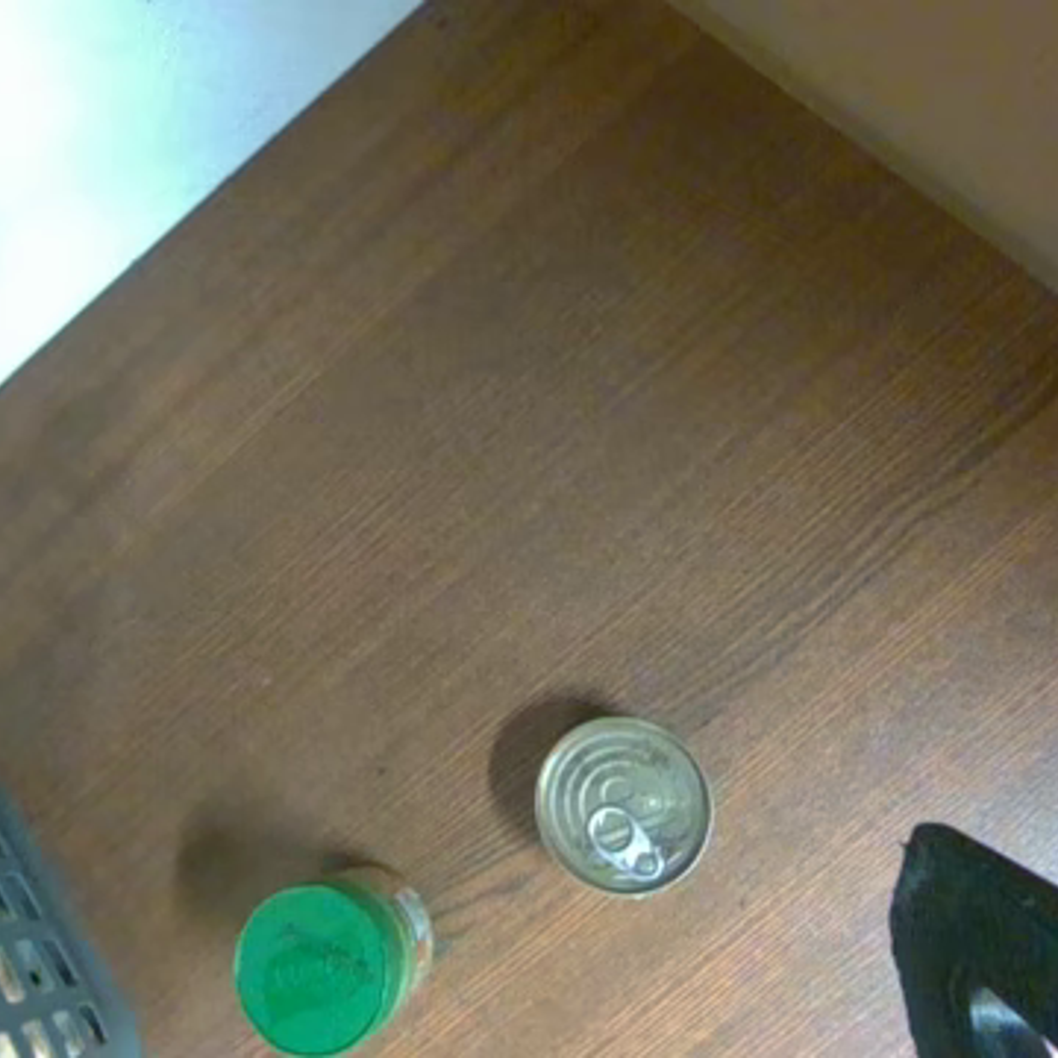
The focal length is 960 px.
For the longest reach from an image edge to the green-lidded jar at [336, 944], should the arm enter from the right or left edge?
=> right
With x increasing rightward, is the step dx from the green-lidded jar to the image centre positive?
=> yes
